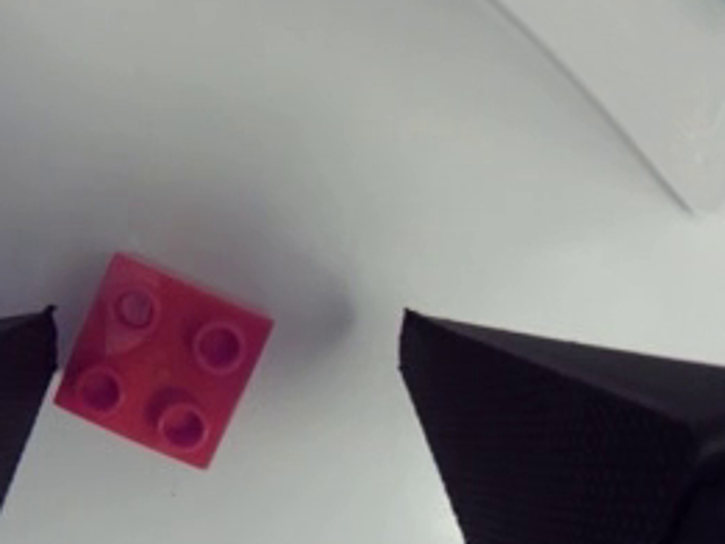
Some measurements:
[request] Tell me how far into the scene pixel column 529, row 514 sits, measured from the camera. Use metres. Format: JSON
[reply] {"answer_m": 0.076}
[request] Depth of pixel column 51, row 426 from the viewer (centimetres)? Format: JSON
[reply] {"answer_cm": 12.2}
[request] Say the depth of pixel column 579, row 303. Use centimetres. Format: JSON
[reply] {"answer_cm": 14.7}
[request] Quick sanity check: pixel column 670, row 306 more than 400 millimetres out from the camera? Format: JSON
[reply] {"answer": false}
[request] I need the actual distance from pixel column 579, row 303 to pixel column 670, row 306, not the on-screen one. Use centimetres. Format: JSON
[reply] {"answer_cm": 3.0}
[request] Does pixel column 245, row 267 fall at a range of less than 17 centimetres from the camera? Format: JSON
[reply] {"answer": true}
